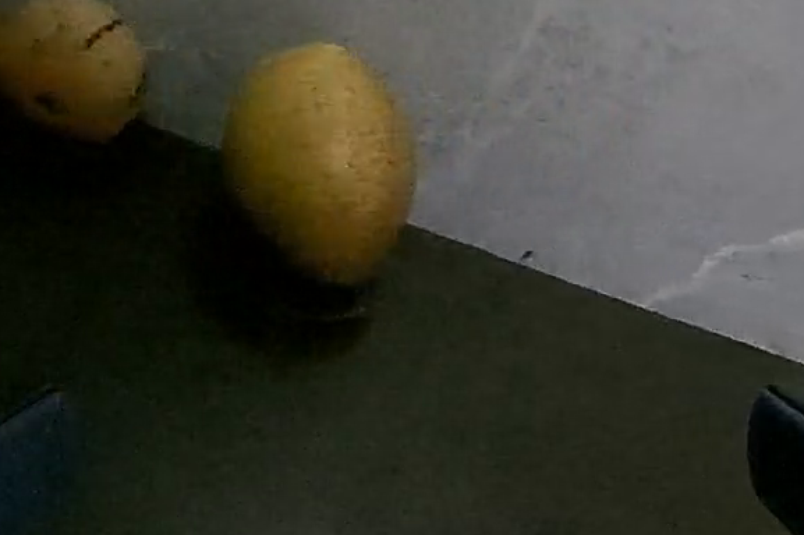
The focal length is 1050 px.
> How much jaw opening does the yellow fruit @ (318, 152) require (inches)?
approximately 2.3 in
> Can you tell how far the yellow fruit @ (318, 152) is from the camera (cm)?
approximately 27.0 cm
